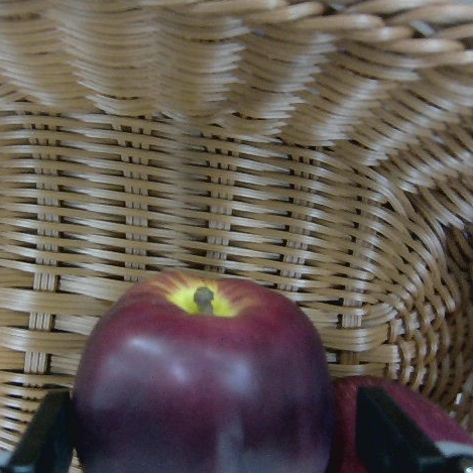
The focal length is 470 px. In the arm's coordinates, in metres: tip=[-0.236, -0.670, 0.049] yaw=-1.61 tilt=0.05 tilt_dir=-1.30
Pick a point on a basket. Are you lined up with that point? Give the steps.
Basket: at (61, 145)
Where the gripper would land: (211, 399)
Gap right in the picture ≈ -0.052 m
Gap up in the picture ≈ 0.089 m
Picture right, in the arm's axes = (cos(yaw), sin(yaw)) = (cos(-1.61), sin(-1.61)) = (-0.039, -0.999)
Picture up, in the arm's axes = (-sin(yaw), cos(yaw)) = (0.999, -0.039)
Move = gap right × picture right + gap up × picture up = -0.052 × (-0.039, -0.999) + 0.089 × (0.999, -0.039) = (0.091, 0.048) m
Target = tip + move = (-0.236, -0.670) + (0.091, 0.048) = (-0.145, -0.622) m
Length of the move = √(0.091² + 0.048²) = 0.103 m
Lined up (within 0.02 m)? 0.103 ≥ 0.02, so no
